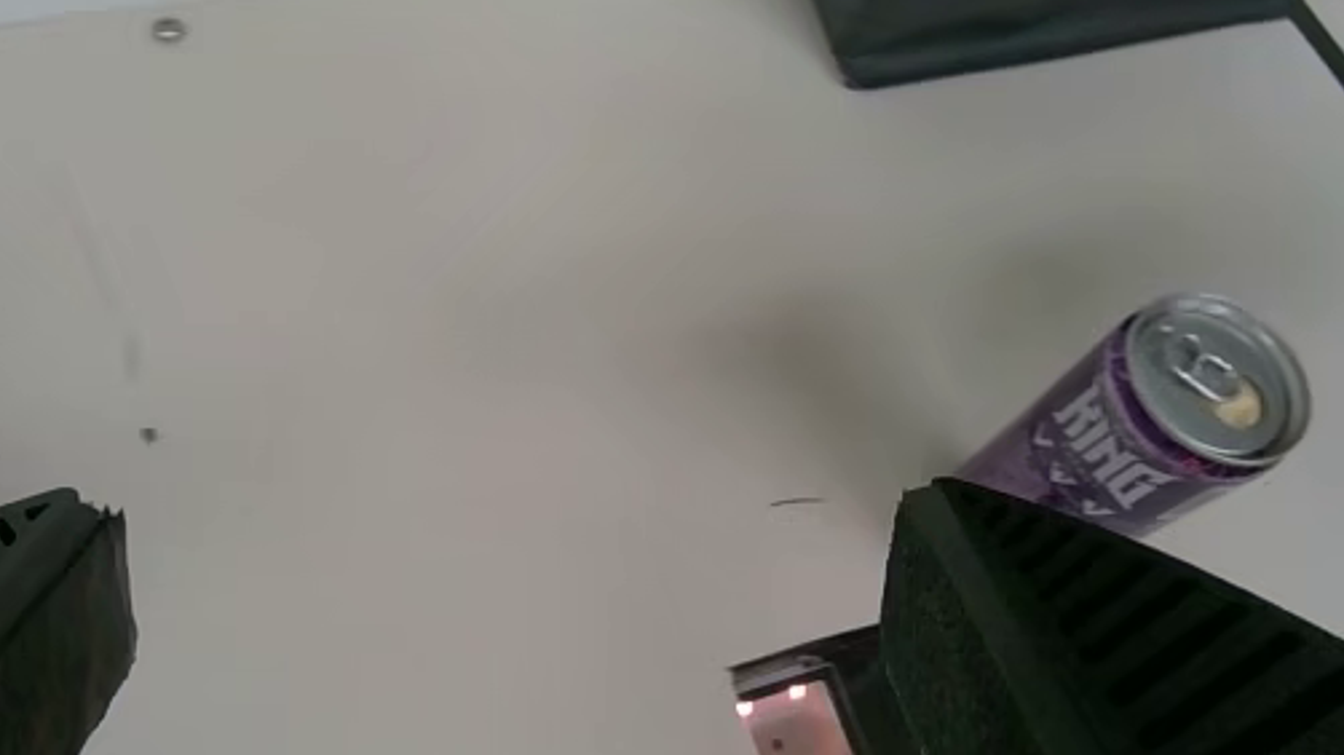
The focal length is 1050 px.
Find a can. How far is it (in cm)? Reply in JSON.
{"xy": [1147, 421], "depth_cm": 28.9}
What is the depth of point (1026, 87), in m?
0.535
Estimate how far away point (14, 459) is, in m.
0.393
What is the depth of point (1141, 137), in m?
0.530
